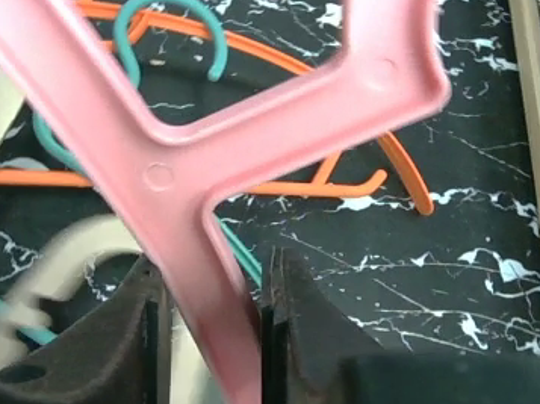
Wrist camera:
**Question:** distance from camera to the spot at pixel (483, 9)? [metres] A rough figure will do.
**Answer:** 0.42 metres

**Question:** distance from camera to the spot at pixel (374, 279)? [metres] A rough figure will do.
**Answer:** 0.33 metres

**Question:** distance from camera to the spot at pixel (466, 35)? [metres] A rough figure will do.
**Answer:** 0.41 metres

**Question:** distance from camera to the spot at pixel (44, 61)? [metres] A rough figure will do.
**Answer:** 0.10 metres

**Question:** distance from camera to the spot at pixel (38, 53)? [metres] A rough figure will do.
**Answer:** 0.10 metres

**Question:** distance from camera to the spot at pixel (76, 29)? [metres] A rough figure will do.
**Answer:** 0.10 metres

